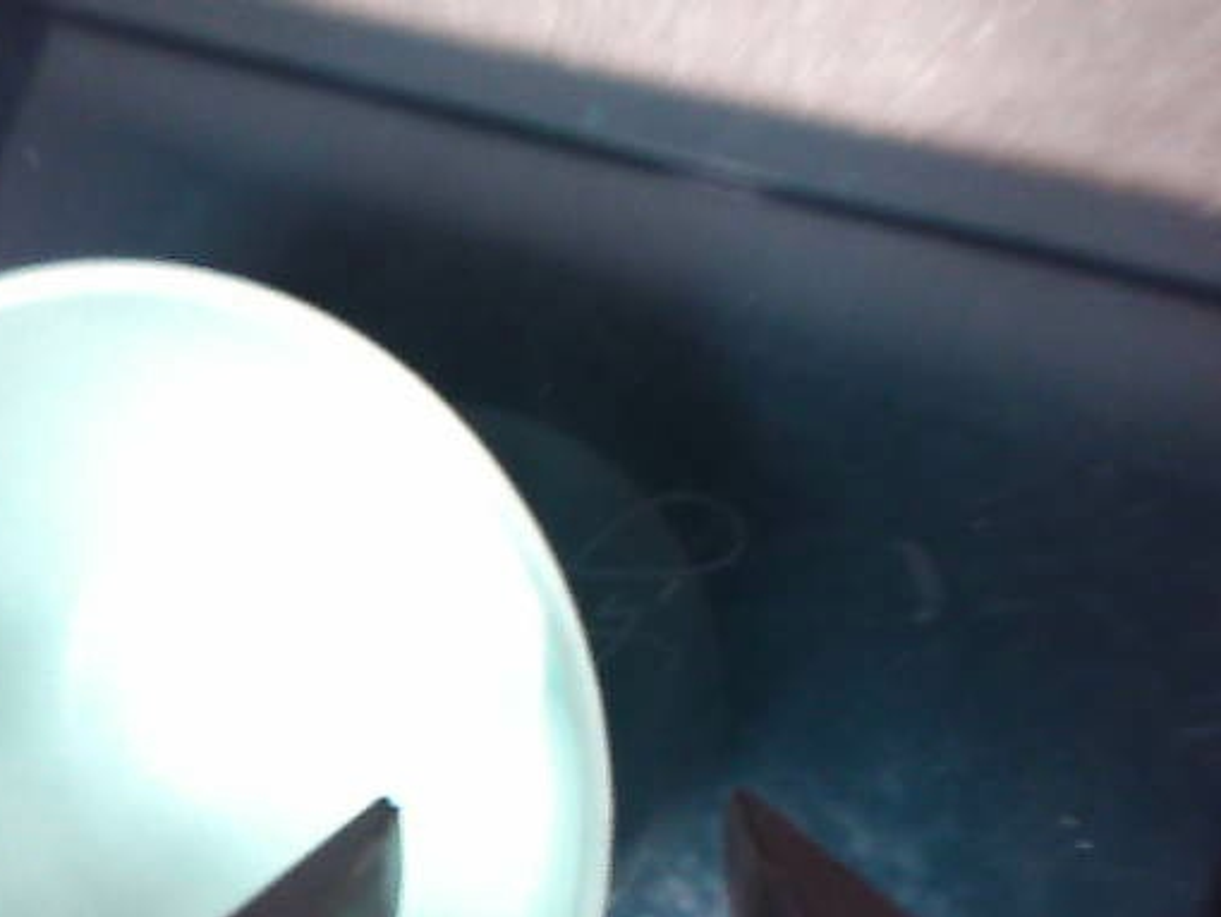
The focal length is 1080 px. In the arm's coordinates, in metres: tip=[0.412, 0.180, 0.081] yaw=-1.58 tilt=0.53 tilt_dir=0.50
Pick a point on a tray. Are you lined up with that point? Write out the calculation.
Tray: at (922, 551)
Spot straight below the gripper: (566, 830)
Error right in the picture ≈ 0.041 m
Error up in the picture ≈ 0.036 m
Picture right, in the arm's axes = (cos(yaw), sin(yaw)) = (cos(-1.58), sin(-1.58)) = (-0.009, -1.000)
Picture up, in the arm's axes = (-sin(yaw), cos(yaw)) = (1.000, -0.009)
Move = error right × picture right + error up × picture up = 0.041 × (-0.009, -1.000) + 0.036 × (1.000, -0.009) = (0.036, -0.041) m
Target = tip + move = (0.412, 0.180) + (0.036, -0.041) = (0.448, 0.139) m
Length of the move = √(0.036² + (-0.041)²) = 0.055 m
Lined up (within 0.02 m)? 0.055 ≥ 0.02, so no
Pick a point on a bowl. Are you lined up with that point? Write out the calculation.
Bowl: at (135, 721)
Spot straight below the gripper: (566, 830)
Error right in the picture ≈ -0.081 m
Error up in the picture ≈ 0.009 m
Picture right, in the arm's axes = (cos(yaw), sin(yaw)) = (cos(-1.58), sin(-1.58)) = (-0.009, -1.000)
Picture up, in the arm's axes = (-sin(yaw), cos(yaw)) = (1.000, -0.009)
Move = error right × picture right + error up × picture up = -0.081 × (-0.009, -1.000) + 0.009 × (1.000, -0.009) = (0.010, 0.081) m
Target = tip + move = (0.412, 0.180) + (0.010, 0.081) = (0.422, 0.261) m
Length of the move = √(0.010² + 0.081²) = 0.082 m
Lined up (within 0.02 m)? 0.082 ≥ 0.02, so no
